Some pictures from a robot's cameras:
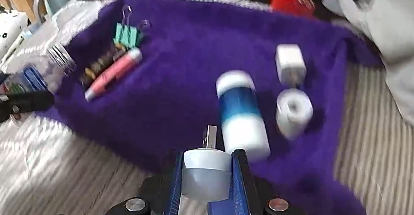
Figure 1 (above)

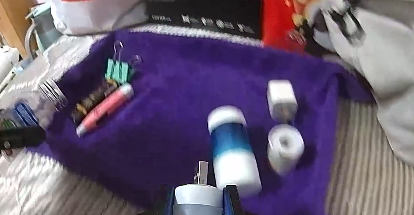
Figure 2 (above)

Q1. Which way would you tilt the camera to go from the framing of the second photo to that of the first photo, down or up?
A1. down

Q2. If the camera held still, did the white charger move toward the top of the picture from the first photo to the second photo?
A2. no

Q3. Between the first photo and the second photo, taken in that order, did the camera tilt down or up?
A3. up

